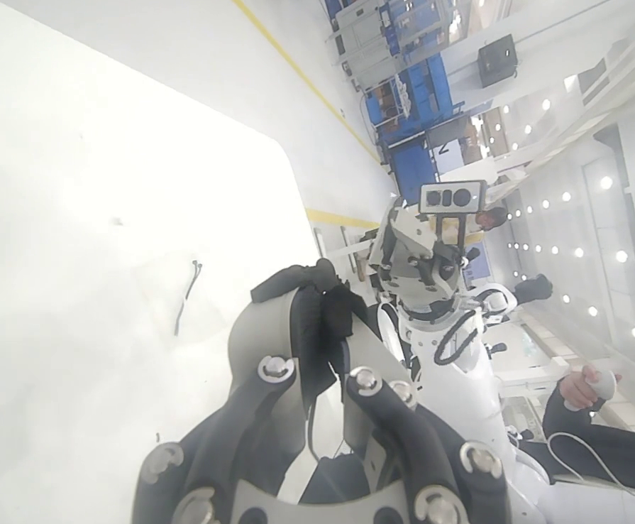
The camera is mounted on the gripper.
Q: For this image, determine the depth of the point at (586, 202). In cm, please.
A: That's 537.4 cm.
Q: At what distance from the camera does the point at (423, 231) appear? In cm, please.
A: Approximately 26.9 cm.
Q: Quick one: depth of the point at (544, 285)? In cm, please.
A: Close to 227.6 cm.
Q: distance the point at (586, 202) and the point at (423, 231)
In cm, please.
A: Around 688.3 cm, point to point.
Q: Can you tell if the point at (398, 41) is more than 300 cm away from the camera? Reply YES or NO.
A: YES
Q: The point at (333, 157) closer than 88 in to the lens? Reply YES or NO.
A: NO
